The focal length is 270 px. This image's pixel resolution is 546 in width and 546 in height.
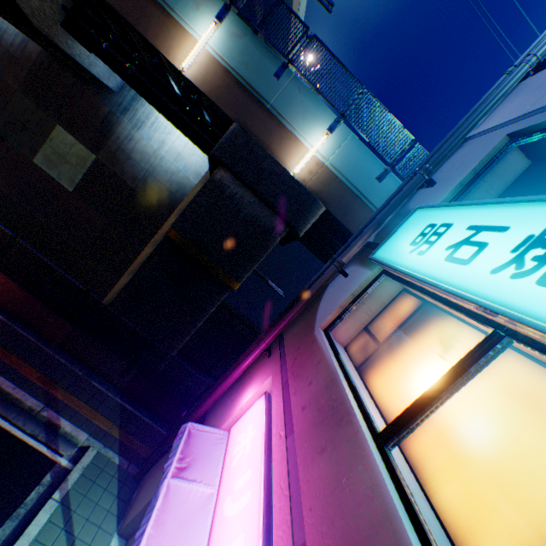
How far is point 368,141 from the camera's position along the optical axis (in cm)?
973

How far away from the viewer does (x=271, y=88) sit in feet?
31.1

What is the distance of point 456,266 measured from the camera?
125 inches

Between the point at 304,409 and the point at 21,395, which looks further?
the point at 21,395

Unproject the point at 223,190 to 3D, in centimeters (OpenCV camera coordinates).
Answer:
(-173, -285, 946)

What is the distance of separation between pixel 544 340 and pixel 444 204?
9.82 ft

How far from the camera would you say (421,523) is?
193cm

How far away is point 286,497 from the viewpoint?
2.94m

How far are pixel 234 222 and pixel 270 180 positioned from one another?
190 centimetres

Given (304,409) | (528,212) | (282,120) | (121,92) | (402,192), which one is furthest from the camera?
(121,92)

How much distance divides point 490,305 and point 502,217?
137cm

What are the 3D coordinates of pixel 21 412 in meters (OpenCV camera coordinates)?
(-6.43, 3.57, 6.99)

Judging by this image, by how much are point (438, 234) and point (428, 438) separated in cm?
266

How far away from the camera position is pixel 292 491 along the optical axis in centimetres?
293

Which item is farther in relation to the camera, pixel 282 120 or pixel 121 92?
pixel 121 92

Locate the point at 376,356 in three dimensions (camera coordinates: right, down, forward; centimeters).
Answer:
(166, 133, 436)

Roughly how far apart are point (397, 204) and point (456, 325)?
3.03m

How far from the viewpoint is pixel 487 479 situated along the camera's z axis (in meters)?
2.22

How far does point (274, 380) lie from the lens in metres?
5.24

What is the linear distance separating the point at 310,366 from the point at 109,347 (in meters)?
7.39

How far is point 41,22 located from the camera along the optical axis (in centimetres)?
1135

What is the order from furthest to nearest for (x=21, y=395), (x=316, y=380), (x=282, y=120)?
(x=282, y=120)
(x=21, y=395)
(x=316, y=380)

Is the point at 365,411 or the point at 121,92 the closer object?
the point at 365,411
